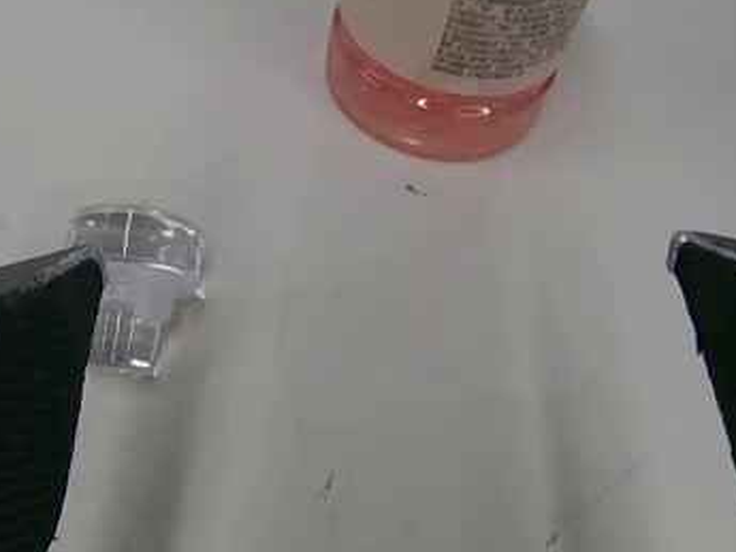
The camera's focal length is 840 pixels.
Please report the distance between the lens and the spot at pixel (374, 22). In centimetres, please. Digits only.
20.3
Could you tell me how far apart the spot at pixel (692, 244) and the spot at pixel (210, 339) really are (centimetres)? Digits only.
10.2
What's the z-distance of the spot at pixel (359, 546) from the camera (centimetres)? Digits only.
15.7
Tell me if the spot at pixel (210, 339) is nearer to the camera than 25 cm.
yes
closest to cam between the spot at pixel (517, 452) and the spot at pixel (20, 510)?
spot at pixel (20, 510)
Can you tell how far the spot at pixel (692, 244) is from the camera (centimetres)? Digits only.
10.4
is the spot at pixel (547, 420) closer than 9 cm to the camera
no
